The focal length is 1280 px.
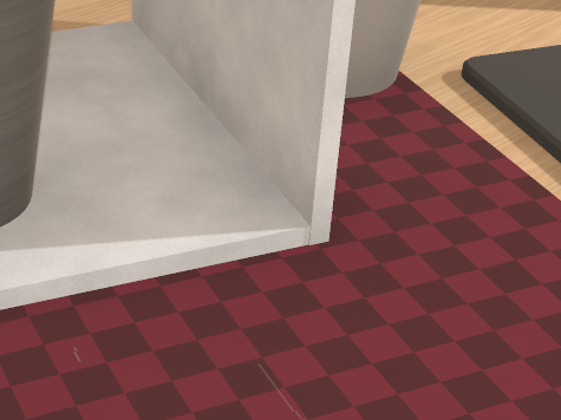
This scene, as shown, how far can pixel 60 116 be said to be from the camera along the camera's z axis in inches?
20.36

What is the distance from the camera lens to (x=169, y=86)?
0.55 metres

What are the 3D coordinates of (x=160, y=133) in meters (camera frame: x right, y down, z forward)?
(-0.048, -0.031, 0.511)

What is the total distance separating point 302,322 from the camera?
427 millimetres

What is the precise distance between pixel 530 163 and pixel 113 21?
0.22 meters

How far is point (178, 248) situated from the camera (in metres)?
0.44

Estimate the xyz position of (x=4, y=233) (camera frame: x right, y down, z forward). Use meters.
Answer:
(-0.097, 0.008, 0.444)

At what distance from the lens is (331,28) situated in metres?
0.42

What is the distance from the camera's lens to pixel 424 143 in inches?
21.08

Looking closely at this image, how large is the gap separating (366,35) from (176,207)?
13.1cm

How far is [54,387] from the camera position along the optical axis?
390 mm

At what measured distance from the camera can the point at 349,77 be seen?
558mm

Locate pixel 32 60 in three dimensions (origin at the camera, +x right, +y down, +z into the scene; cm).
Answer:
(-8.2, -4.9, 41.6)

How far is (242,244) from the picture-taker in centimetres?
45.2
